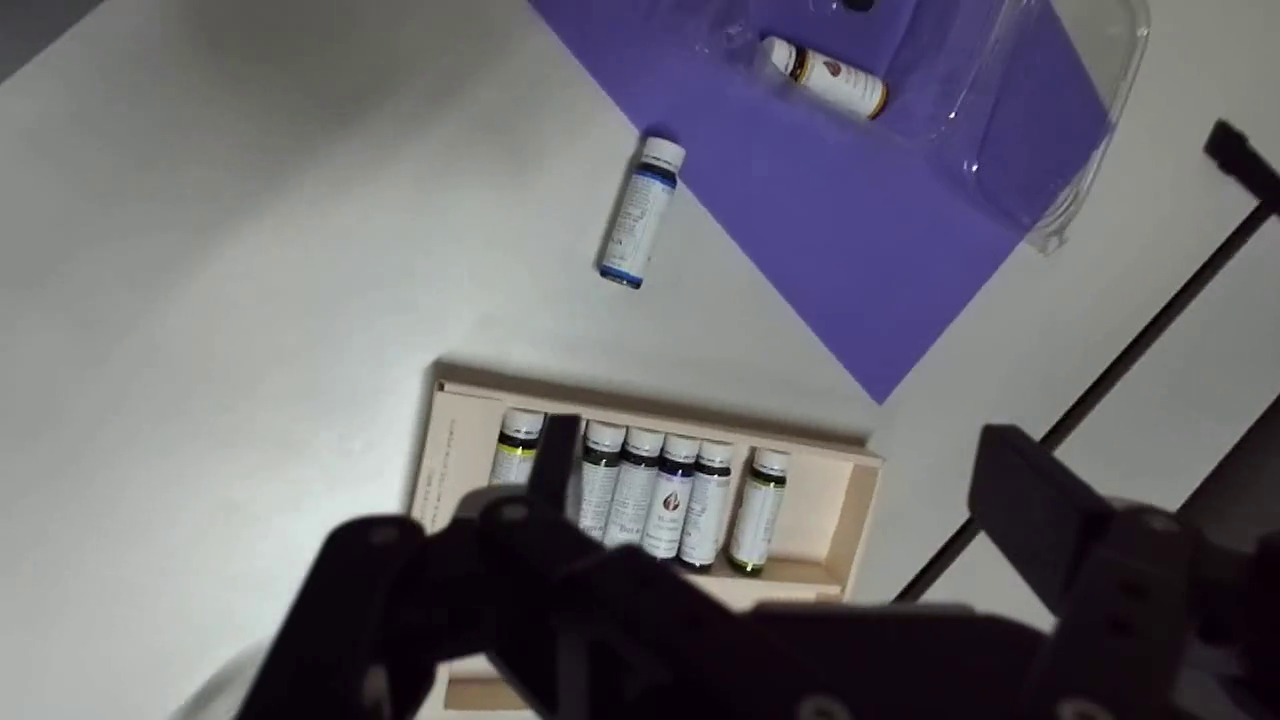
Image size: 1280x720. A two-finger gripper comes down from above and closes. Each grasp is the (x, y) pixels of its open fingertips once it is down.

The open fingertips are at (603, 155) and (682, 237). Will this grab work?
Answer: Yes

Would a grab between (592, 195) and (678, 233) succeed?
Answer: Yes

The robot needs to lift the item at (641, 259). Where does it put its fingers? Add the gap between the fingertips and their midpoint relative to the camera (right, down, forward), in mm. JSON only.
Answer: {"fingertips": [[600, 199], [672, 226]], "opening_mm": 45, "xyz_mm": [-3, -82, 399]}

